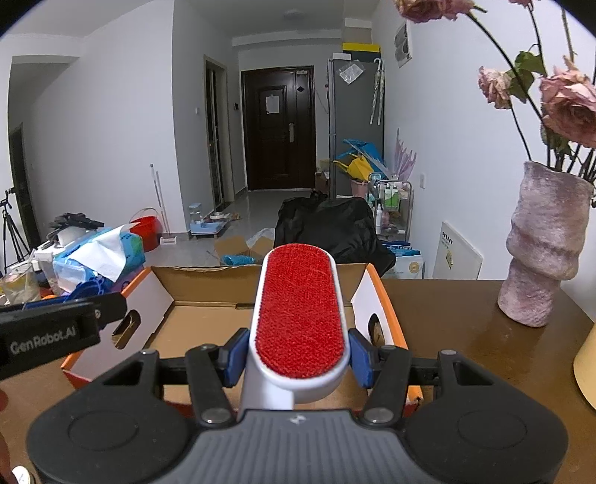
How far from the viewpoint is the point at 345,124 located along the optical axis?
2440 mm

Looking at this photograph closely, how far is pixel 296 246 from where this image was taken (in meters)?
0.193

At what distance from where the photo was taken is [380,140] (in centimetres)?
248.6

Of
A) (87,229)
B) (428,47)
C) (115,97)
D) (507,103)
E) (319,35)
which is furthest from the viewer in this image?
(319,35)

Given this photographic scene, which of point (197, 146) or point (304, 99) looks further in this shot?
point (304, 99)

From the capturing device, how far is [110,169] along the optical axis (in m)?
2.278

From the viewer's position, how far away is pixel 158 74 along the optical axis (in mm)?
1853

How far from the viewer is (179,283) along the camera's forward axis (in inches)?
15.19

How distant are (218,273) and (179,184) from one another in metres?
2.408

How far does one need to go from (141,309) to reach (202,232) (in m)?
2.458

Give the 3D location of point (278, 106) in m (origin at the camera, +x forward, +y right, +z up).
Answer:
(3.846, -0.318, 2.565)

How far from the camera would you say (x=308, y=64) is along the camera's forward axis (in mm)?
3444

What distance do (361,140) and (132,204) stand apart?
243.8 cm

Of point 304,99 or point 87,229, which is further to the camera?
point 304,99

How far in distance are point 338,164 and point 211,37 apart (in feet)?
7.984

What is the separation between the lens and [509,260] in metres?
0.703

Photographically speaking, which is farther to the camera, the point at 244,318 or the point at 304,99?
the point at 304,99

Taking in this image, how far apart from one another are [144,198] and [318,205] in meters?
1.991

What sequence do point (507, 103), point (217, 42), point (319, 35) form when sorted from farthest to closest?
1. point (319, 35)
2. point (217, 42)
3. point (507, 103)

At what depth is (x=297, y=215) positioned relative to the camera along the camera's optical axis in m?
1.365

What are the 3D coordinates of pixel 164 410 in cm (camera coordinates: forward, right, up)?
(5.3, -3.1, -3.3)

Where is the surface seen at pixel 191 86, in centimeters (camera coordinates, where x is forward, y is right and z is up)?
(230.6, -113.7, 192.3)

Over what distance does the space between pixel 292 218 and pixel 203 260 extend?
1.191 metres
